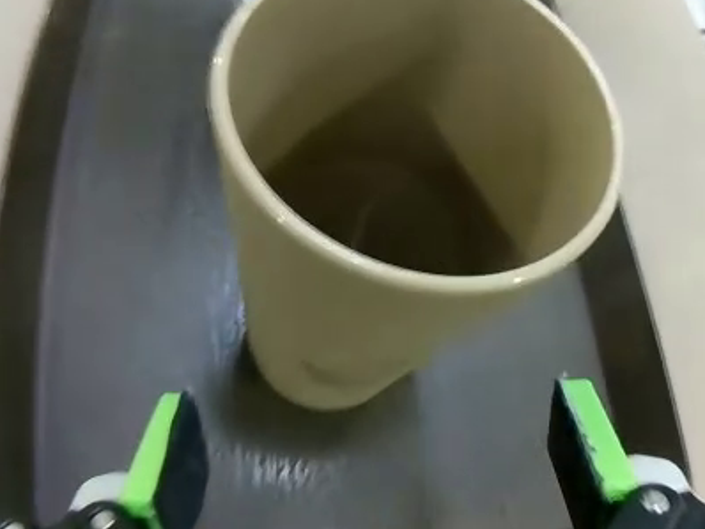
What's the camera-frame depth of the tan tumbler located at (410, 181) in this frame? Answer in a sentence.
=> The distance between the lens and the tan tumbler located at (410, 181) is 209 millimetres.
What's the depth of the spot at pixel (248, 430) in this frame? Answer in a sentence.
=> The distance between the lens and the spot at pixel (248, 430) is 250 millimetres.
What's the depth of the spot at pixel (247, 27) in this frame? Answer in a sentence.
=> The distance between the lens and the spot at pixel (247, 27) is 125 millimetres.
